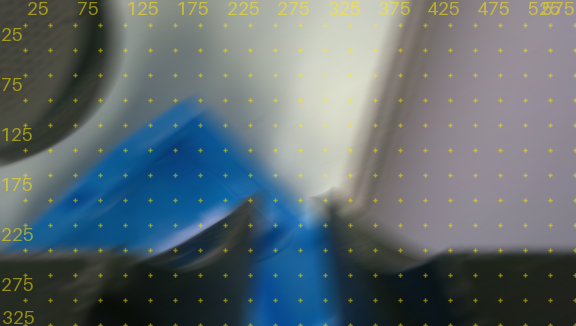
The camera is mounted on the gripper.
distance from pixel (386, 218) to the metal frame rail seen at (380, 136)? About 0.087 m.
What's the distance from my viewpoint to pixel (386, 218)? 0.308 m.
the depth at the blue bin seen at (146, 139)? It's 0.145 m away.
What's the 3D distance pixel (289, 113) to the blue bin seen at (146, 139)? About 0.141 m apart.
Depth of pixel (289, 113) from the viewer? It's 0.262 m away.
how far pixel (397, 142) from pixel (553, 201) Looks like 0.155 m.
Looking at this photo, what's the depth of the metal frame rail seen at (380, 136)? I'd say 0.308 m.
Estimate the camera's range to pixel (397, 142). Roughly 0.323 m from the viewpoint.
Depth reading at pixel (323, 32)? The camera is 0.264 m from pixel (323, 32).
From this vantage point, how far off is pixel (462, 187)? Estimated at 0.243 m.
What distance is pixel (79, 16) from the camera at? Pixel (79, 16) sits about 0.153 m away.
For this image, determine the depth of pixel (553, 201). The camera is 0.183 m from pixel (553, 201).
